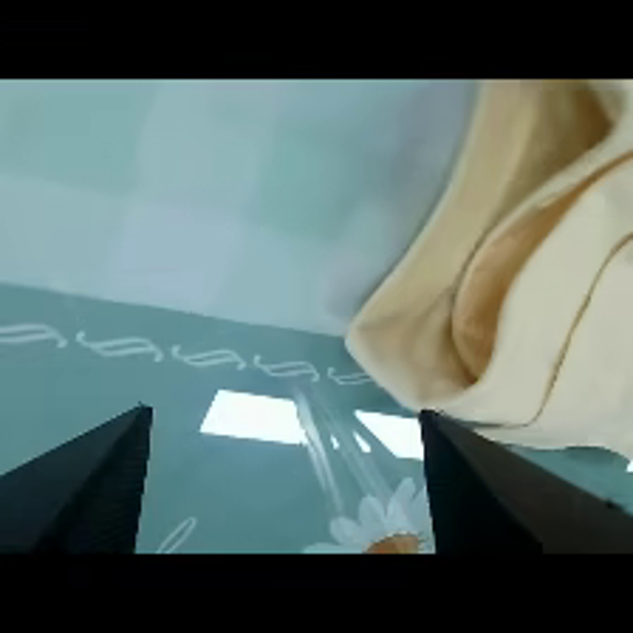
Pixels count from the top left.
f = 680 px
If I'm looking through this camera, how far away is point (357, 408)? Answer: 0.319 m
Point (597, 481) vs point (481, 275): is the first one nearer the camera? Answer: no
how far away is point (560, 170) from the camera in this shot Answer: 0.279 m
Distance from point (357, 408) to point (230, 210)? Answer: 0.124 m
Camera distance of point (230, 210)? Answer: 0.238 m
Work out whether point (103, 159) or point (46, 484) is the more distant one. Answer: point (103, 159)
